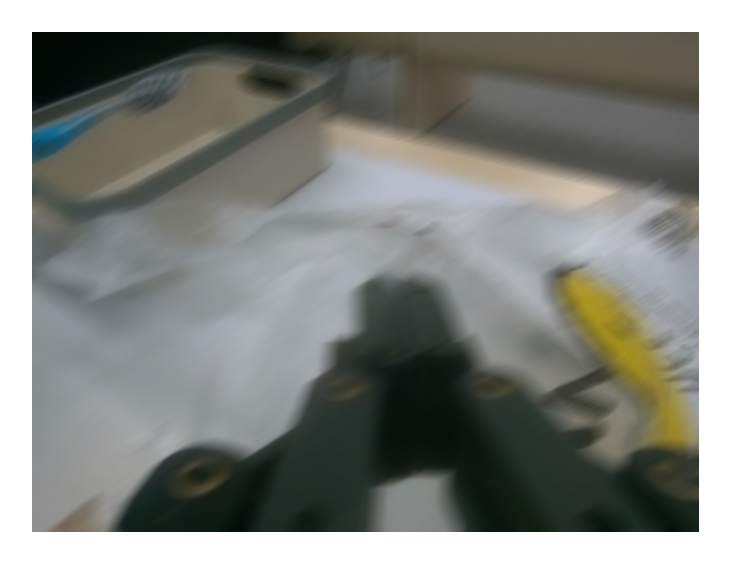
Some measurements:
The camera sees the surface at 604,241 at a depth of 29.1 cm.
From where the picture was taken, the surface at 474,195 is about 42.7 cm away.
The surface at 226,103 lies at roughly 52.6 cm from the camera.
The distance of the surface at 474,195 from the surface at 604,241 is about 15.5 cm.
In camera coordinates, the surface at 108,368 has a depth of 29.3 cm.
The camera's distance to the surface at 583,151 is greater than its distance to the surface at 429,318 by 178.1 cm.
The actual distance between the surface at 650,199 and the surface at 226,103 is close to 44.4 cm.
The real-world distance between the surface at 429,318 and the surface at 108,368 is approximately 27.8 cm.
